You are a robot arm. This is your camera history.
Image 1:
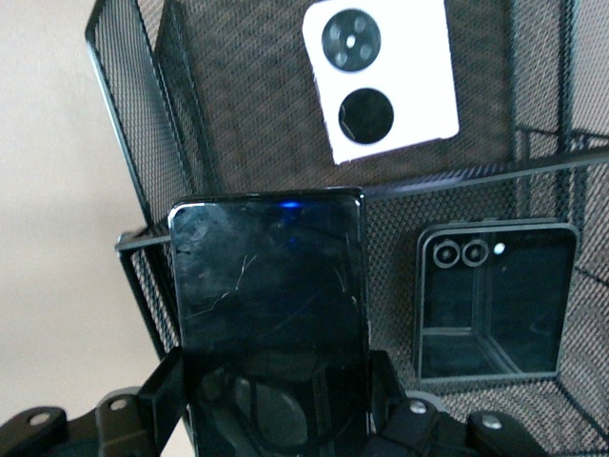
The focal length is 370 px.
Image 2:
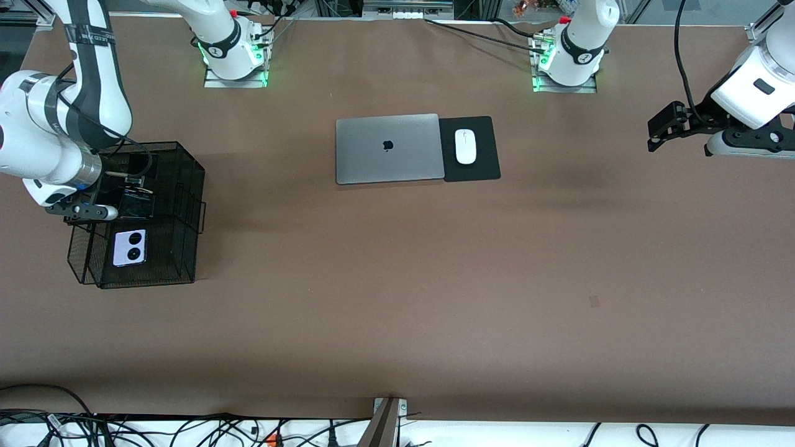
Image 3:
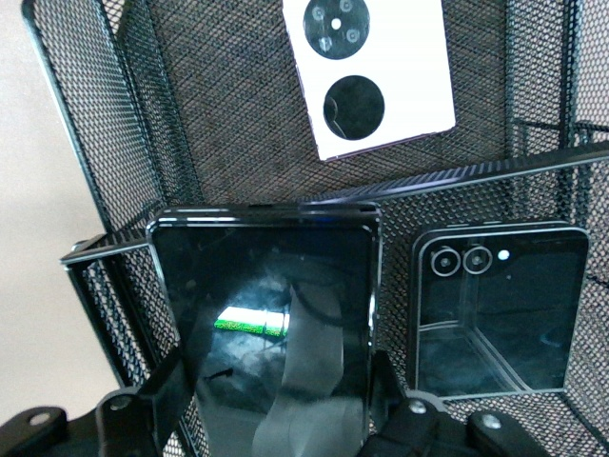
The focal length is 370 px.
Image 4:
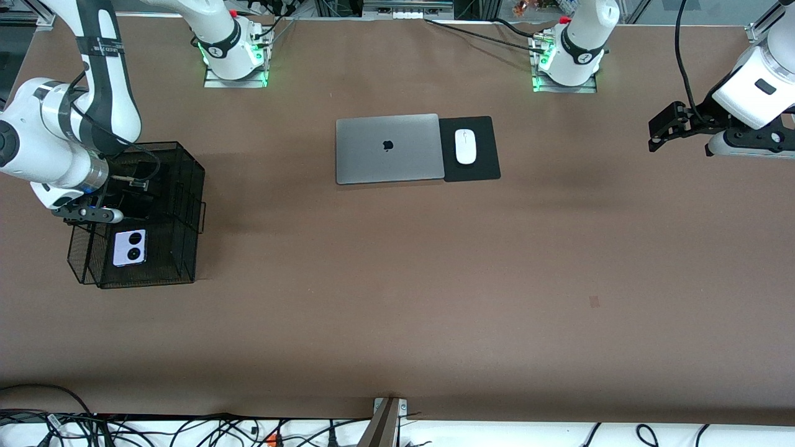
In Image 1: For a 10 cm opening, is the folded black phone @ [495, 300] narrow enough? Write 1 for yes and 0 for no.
1
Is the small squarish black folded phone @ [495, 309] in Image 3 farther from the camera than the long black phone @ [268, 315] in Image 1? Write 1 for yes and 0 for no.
1
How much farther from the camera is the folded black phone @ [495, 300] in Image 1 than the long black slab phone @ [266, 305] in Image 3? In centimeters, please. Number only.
6.8
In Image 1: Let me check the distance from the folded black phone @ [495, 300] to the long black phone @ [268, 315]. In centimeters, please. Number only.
11.6
